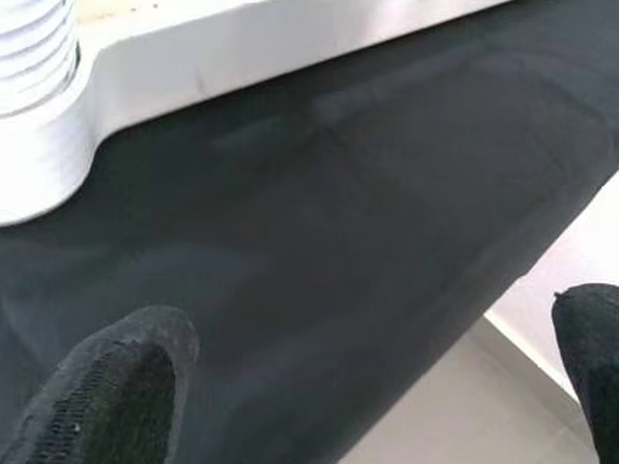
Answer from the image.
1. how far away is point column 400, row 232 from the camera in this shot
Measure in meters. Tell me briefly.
It's 0.212 m away.
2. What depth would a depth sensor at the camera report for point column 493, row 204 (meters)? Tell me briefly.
Its depth is about 0.237 m.
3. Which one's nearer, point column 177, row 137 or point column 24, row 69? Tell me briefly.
Point column 24, row 69, I think.
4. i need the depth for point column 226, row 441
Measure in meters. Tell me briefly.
0.155 m, roughly.
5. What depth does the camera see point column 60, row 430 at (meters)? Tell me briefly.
Depth: 0.066 m.
